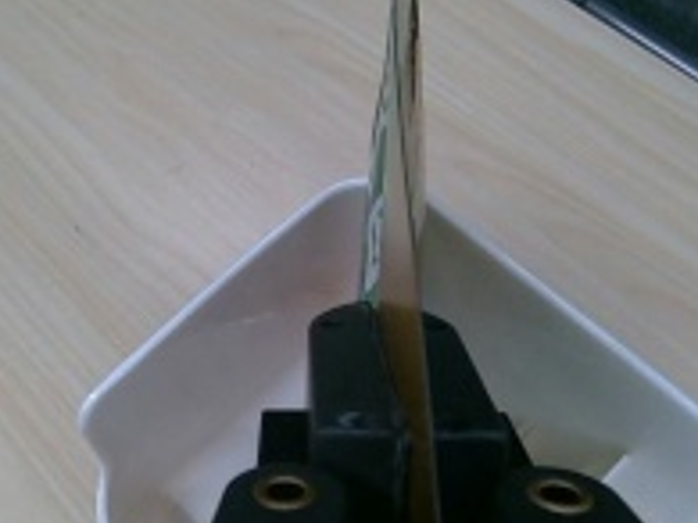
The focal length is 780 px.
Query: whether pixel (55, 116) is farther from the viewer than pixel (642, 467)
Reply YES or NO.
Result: YES
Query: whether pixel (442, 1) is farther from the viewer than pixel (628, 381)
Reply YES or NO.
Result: YES
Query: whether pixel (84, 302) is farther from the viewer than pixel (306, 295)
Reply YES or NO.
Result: YES
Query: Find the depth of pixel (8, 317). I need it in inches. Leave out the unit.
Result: 12.8
